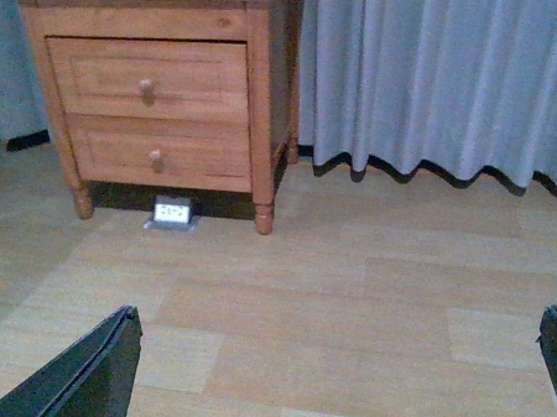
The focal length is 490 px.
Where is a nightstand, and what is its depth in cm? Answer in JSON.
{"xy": [168, 77], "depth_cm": 89.7}
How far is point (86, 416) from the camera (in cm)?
7.9
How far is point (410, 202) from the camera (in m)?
1.206
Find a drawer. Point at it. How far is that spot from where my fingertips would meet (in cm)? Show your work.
Where the fingertips would meet: at (335, 324), depth: about 10.0 cm
Drawer: at (108, 77), depth: about 91.2 cm
Ahead = object depth - fingertip depth = 91.2 - 10.0 = 81.2 cm
Right of the fingertips: about -35.9 cm
Down from the fingertips: about -27.6 cm
Straight-line distance = sqrt(ahead^2 + right^2 + down^2) = sqrt(81.2^2 + (-35.9)^2 + (-27.6)^2) = 93.0 cm
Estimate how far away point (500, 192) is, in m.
1.243
